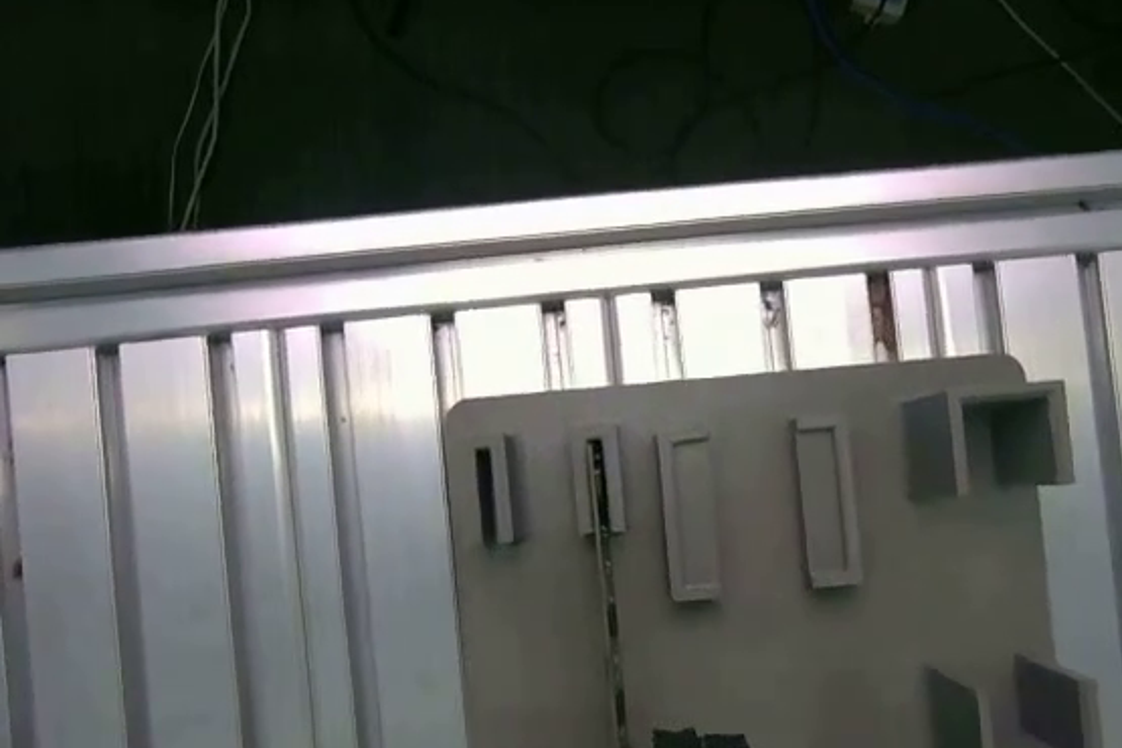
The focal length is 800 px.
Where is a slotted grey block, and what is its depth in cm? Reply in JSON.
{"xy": [981, 437], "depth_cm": 28.6}
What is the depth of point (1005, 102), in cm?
115.5
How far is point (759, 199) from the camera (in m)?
0.291
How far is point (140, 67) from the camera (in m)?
1.119
